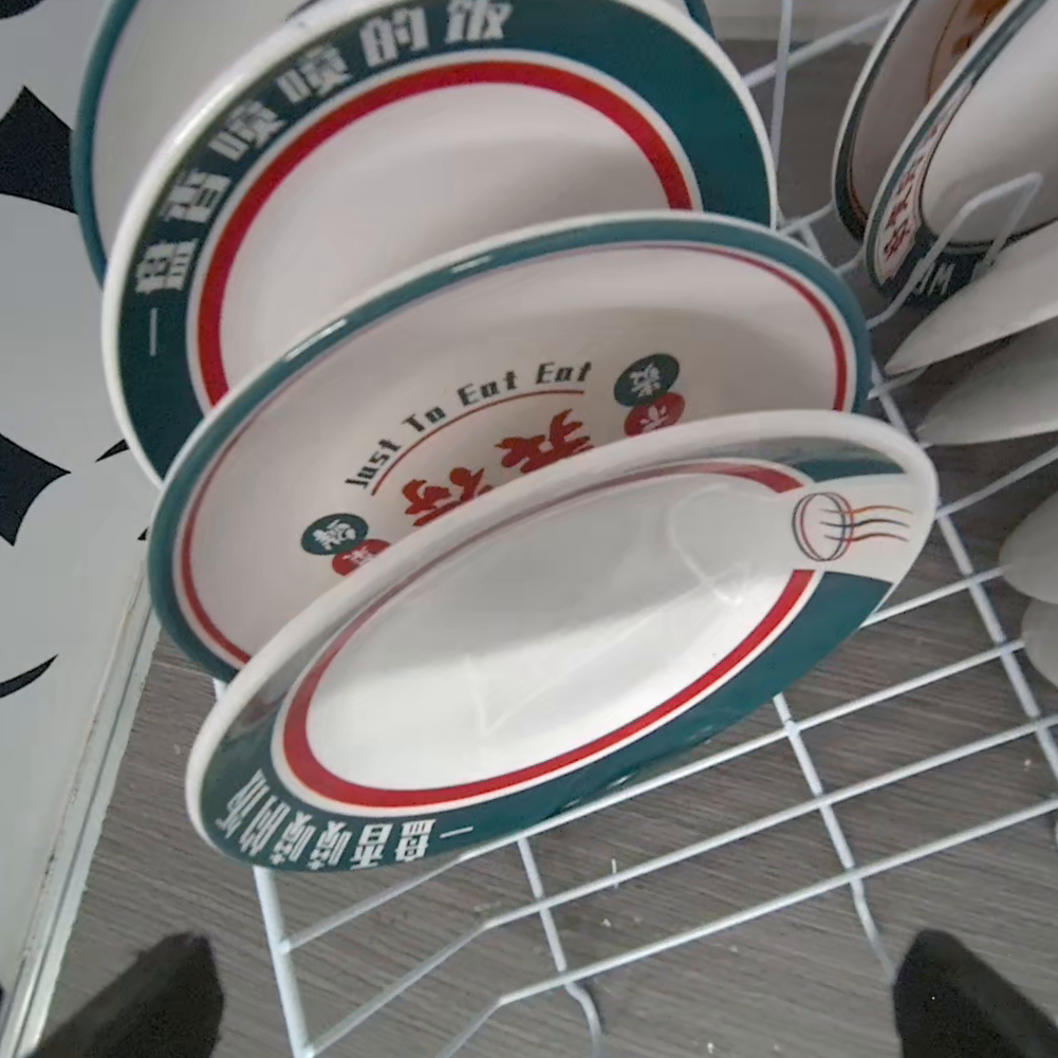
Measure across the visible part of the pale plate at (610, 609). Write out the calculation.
Physical size ≈ 17.1 cm
Edges: (189, 808), (930, 465)
Apparent size = sqrt((930 - 189)^2 + (808 - 465)^2) = 817 px
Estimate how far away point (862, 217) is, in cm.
24.4
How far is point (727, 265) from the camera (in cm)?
14.3
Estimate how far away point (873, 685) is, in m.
0.276
